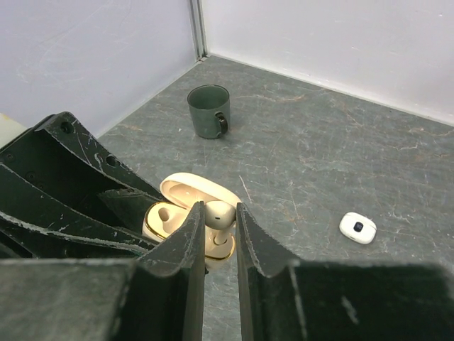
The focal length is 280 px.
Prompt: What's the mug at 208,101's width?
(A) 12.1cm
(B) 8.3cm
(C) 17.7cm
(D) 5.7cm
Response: (B)

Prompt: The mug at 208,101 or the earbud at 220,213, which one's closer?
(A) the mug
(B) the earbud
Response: (B)

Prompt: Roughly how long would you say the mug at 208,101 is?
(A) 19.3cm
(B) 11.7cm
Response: (B)

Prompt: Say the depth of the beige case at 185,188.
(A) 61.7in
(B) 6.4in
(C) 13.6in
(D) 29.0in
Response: (B)

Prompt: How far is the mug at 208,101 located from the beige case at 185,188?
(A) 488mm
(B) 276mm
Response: (A)

